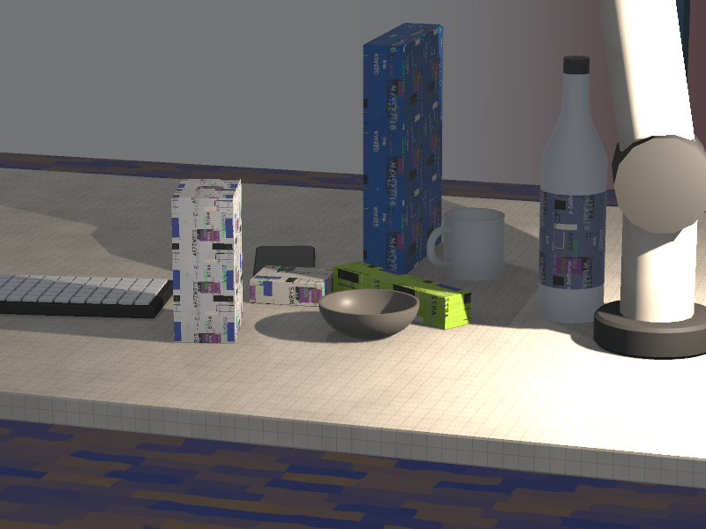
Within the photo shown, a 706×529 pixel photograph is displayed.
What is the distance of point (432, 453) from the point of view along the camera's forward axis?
213.6 cm

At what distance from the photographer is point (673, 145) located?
232.6 centimetres

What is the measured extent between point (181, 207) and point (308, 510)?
1.915 metres

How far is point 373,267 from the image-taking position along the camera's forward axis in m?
2.618

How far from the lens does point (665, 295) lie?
7.821 feet

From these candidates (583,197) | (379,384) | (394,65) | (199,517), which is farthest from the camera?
(199,517)

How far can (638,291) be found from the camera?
2.392 m

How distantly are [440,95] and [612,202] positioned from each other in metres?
4.143

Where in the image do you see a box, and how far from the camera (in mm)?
[206, 260], 2416 mm

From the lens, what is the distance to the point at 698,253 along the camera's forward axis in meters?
2.848

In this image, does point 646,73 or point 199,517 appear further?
point 199,517

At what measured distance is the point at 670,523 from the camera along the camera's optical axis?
4.166 metres

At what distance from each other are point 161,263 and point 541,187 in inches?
21.59

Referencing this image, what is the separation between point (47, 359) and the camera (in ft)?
7.803

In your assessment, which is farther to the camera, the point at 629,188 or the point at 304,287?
the point at 304,287

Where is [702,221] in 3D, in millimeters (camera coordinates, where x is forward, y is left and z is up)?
(3028, -481, 59)

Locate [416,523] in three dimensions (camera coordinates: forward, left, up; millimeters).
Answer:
(4167, -120, -491)

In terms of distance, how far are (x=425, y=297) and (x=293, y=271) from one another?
0.674ft
